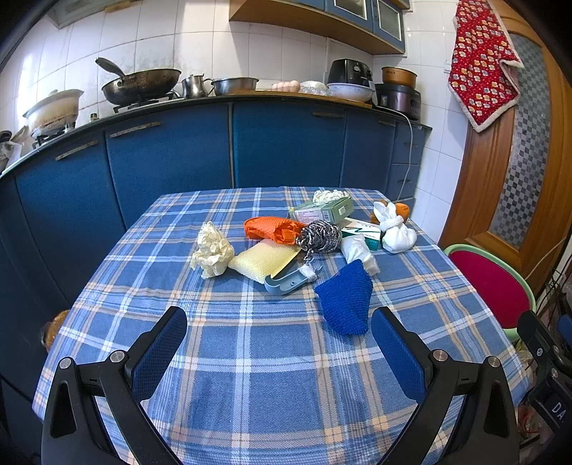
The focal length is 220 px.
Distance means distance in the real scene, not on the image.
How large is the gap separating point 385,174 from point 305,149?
554 mm

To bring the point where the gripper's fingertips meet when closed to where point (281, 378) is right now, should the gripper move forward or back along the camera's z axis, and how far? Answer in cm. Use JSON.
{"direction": "forward", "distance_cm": 2.6}

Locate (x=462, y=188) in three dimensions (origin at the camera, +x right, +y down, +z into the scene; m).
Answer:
(1.061, -0.327, 0.940)

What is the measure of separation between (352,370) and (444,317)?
132 mm

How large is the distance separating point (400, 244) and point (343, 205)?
10.3 cm

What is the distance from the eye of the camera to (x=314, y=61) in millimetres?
1001

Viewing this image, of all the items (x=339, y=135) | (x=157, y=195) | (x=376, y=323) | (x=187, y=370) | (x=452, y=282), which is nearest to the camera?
(x=376, y=323)

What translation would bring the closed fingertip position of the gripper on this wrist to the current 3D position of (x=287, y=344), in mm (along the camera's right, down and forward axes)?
(6, 56, 53)

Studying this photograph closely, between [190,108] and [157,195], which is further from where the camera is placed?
[157,195]

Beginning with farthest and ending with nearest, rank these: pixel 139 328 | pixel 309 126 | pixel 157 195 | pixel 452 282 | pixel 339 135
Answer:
pixel 339 135 → pixel 309 126 → pixel 157 195 → pixel 452 282 → pixel 139 328

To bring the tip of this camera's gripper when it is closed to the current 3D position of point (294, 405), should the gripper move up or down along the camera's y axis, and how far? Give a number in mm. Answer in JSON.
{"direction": "down", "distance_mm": 89}

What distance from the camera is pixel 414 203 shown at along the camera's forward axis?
133.9cm

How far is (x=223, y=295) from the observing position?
0.24 metres

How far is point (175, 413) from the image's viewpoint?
0.395 feet

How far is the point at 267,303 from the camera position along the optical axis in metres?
0.23

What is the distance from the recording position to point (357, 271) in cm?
21.8

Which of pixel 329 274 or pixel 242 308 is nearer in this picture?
pixel 242 308

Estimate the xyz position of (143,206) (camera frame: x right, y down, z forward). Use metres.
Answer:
(-0.417, -0.114, 0.570)

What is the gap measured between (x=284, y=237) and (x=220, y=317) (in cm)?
12.2

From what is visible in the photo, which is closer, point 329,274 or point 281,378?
point 281,378

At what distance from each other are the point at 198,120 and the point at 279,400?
25.86 inches

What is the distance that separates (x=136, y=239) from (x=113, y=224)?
1.084 ft

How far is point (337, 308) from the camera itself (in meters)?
0.18

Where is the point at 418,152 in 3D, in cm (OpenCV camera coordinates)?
(87.6, -58.3, 111.8)

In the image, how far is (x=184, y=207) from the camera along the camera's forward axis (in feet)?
1.42

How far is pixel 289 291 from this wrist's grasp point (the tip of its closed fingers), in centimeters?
10.6

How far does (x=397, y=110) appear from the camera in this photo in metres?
0.96
